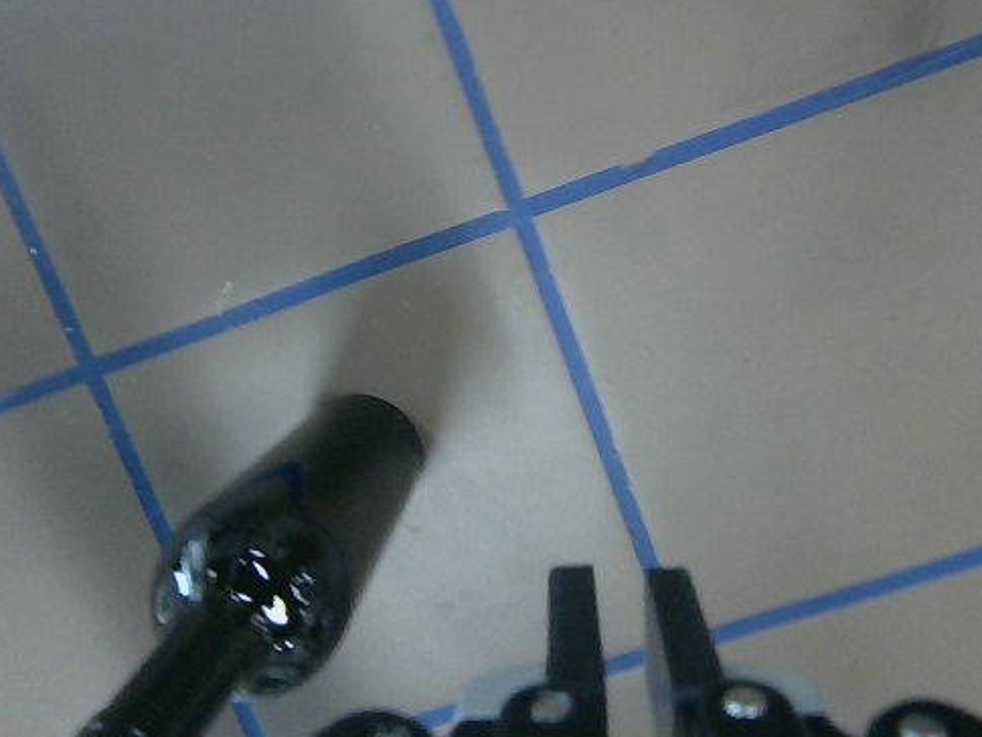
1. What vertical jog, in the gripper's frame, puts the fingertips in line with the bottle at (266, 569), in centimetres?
down by 5.3 centimeters
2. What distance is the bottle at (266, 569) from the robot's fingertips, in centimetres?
19.4 centimeters
